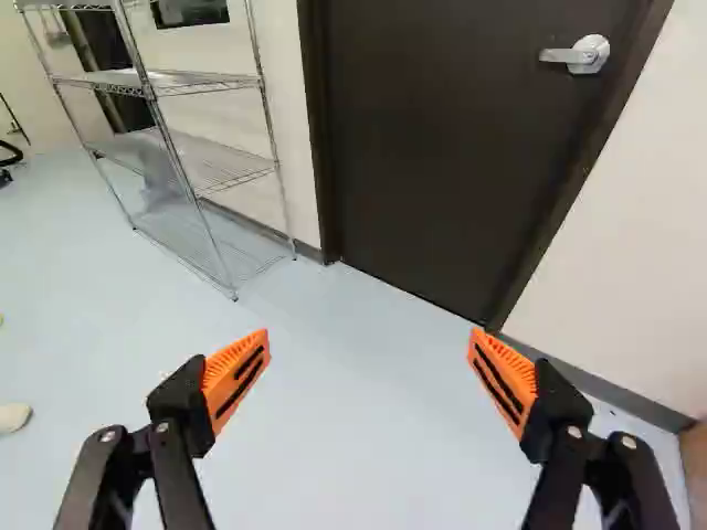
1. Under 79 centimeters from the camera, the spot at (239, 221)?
No
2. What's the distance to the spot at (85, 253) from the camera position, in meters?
1.566 meters
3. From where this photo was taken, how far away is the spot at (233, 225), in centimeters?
177.3 centimeters
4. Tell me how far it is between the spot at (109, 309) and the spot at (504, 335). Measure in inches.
70.6 inches
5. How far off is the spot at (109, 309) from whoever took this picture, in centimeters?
124.8 centimeters
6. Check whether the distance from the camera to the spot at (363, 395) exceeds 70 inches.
No
